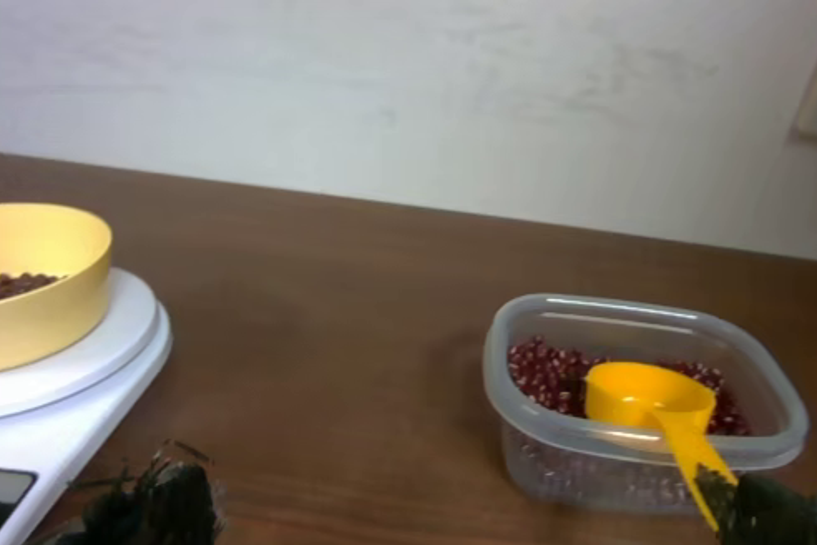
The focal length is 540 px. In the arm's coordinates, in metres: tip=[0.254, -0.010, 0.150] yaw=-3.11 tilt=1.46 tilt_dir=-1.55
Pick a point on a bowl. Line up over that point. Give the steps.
Bowl: pixel (12, 240)
Spot straight below the gripper: below the image
Offset right in the image: about -0.274 m
Offset up in the image: about 0.231 m
Image right, in the arm's axes = (cos(yaw), sin(yaw)) = (cos(-3.11), sin(-3.11)) = (-1.000, -0.032)
Image up, in the arm's axes = (-sin(yaw), cos(yaw)) = (0.032, -1.000)
Move = offset right * image right + offset up * image up = -0.274 * (-1.000, -0.032) + 0.231 * (0.032, -1.000) = (0.281, -0.222) m
New position = tip + move = (0.254, -0.010) + (0.281, -0.222) = (0.535, -0.232) m
Length of the move = sqrt(0.281^2 + (-0.222)^2) = 0.358 m
Lined up before moving (within 0.02 m)? 0.358 >= 0.02, so no
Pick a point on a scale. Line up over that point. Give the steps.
Scale: pixel (35, 414)
Spot straight below the gripper: below the image
Offset right in the image: about -0.209 m
Offset up in the image: about 0.136 m
Image right, in the arm's axes = (cos(yaw), sin(yaw)) = (cos(-3.11), sin(-3.11)) = (-1.000, -0.032)
Image up, in the arm's axes = (-sin(yaw), cos(yaw)) = (0.032, -1.000)
Move = offset right * image right + offset up * image up = -0.209 * (-1.000, -0.032) + 0.136 * (0.032, -1.000) = (0.213, -0.129) m
New position = tip + move = (0.254, -0.010) + (0.213, -0.129) = (0.467, -0.139) m
Length of the move = sqrt(0.213^2 + (-0.129)^2) = 0.249 m
Lined up before moving (within 0.02 m)? 0.249 >= 0.02, so no
